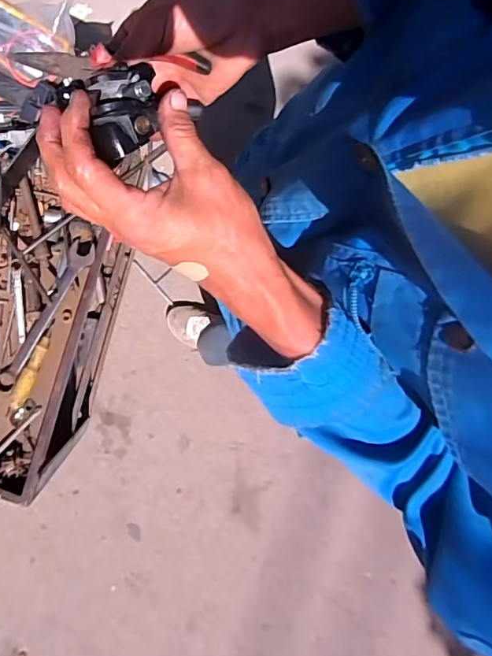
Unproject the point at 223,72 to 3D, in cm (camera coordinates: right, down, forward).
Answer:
(-1.4, -17.8, 30.0)

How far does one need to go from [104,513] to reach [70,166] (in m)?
1.237

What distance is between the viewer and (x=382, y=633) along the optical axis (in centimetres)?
144.0

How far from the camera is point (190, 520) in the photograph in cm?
138.1

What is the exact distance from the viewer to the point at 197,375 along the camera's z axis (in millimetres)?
1390

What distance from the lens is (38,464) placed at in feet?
2.149

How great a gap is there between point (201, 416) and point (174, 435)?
8.7cm

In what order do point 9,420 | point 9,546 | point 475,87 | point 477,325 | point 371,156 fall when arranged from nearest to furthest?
point 477,325 → point 475,87 → point 371,156 → point 9,420 → point 9,546

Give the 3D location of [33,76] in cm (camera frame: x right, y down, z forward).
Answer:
(-31.2, -36.6, 58.3)

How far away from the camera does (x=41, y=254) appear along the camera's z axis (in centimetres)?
66.8

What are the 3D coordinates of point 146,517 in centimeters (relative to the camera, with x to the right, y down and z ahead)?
(-27.7, 44.0, 135.6)

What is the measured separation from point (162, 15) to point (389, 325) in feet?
0.761

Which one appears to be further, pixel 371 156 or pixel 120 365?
pixel 120 365

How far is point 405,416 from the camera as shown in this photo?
346 mm

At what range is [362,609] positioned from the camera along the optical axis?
1.438m

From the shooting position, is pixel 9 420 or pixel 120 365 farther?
pixel 120 365

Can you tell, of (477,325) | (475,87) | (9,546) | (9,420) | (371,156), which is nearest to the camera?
(477,325)

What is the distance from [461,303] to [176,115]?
18.1cm

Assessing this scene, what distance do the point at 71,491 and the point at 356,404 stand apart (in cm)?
116.3

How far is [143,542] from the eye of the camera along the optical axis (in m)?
1.355

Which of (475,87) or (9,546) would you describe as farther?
(9,546)

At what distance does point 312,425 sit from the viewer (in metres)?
0.360

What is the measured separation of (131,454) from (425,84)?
125.4 cm
